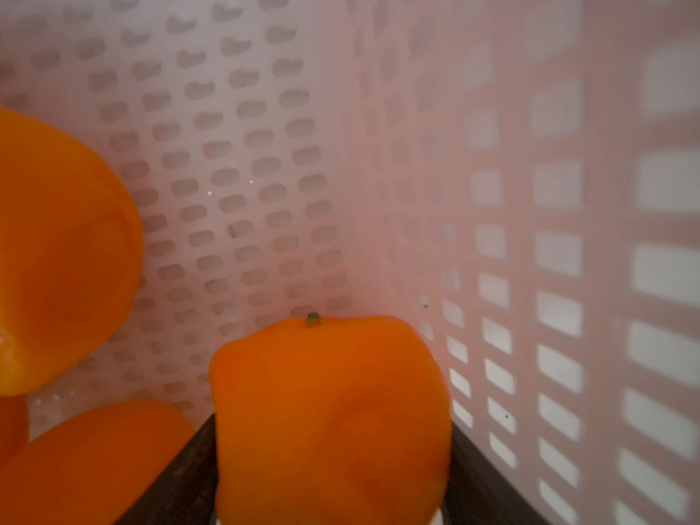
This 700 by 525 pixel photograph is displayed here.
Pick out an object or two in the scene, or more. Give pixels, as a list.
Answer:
- white perforated basket (558, 228)

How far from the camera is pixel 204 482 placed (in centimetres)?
7.0

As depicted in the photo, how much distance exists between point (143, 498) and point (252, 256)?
0.073m

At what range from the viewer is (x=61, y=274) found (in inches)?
2.59

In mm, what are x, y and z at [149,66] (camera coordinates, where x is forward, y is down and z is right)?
(91, -60, -66)

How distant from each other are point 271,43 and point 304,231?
0.059 m

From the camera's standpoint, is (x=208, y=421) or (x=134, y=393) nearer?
(x=208, y=421)

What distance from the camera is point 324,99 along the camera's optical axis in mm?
100

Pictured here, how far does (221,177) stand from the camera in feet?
0.337

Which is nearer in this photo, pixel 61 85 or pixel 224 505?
pixel 224 505

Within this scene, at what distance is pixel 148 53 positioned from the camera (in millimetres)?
90

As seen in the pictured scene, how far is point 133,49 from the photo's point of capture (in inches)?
3.51

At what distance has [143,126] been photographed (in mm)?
95

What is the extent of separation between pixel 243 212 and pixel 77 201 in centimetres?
4.8

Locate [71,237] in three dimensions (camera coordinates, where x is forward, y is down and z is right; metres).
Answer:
(0.067, -0.006, -0.069)

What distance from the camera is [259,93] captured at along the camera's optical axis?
0.098 meters

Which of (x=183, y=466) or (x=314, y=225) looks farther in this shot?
(x=314, y=225)

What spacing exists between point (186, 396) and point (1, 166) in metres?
0.104
